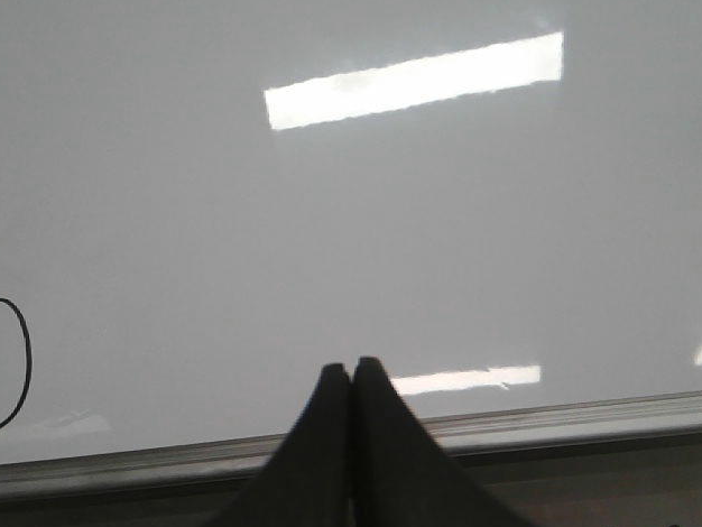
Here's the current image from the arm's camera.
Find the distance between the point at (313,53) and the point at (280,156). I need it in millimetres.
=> 76 millimeters.
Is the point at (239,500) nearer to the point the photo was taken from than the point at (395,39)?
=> Yes.
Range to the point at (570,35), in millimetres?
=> 352 millimeters.
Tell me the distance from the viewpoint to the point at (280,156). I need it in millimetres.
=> 365 millimeters.
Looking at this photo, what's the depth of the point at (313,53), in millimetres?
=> 375 millimeters.
